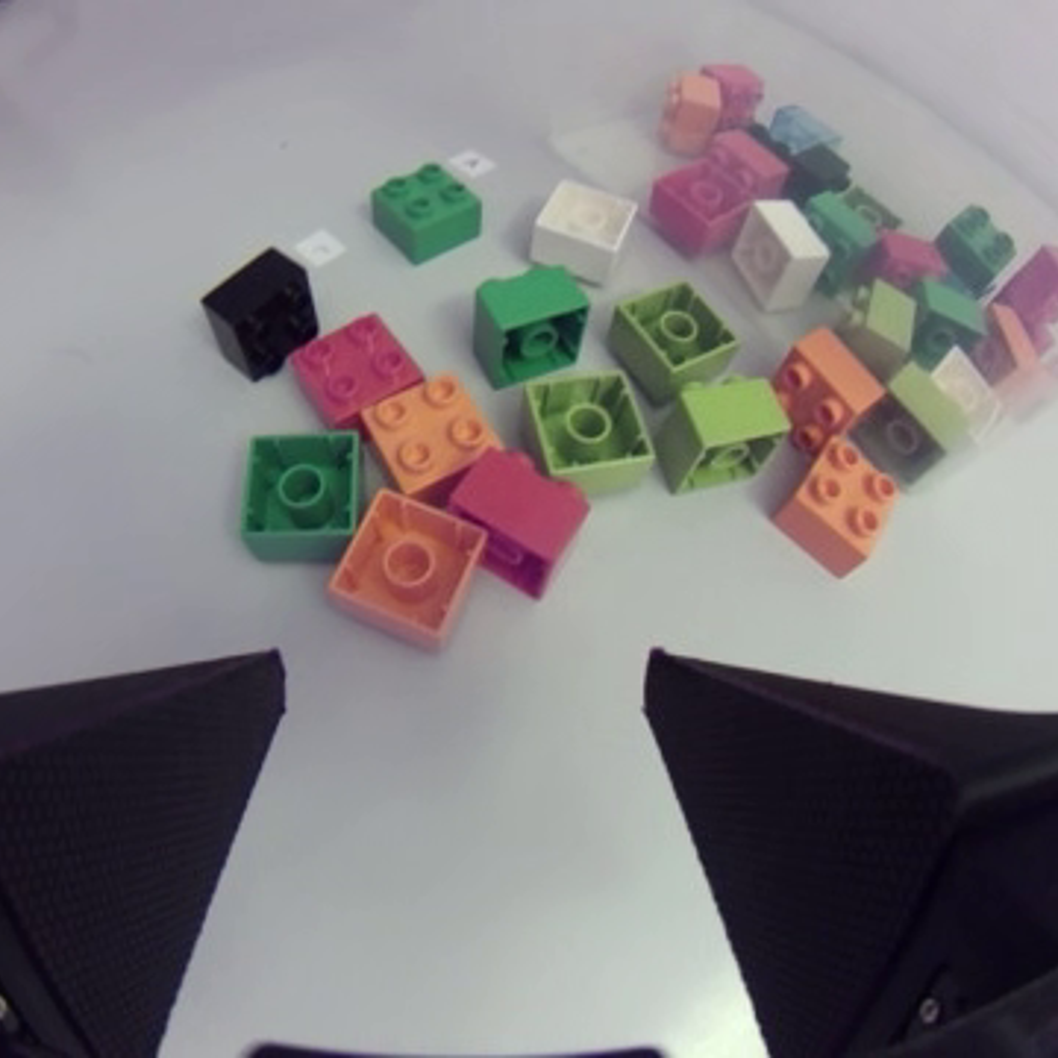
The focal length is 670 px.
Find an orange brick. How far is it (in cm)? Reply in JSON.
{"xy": [407, 565], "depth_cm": 17.6}
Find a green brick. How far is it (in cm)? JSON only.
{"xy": [427, 204], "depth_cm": 23.4}
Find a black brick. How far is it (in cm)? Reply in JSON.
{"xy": [260, 310], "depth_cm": 19.8}
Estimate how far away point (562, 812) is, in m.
0.163
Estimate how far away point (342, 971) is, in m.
0.141
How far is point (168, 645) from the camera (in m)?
0.180
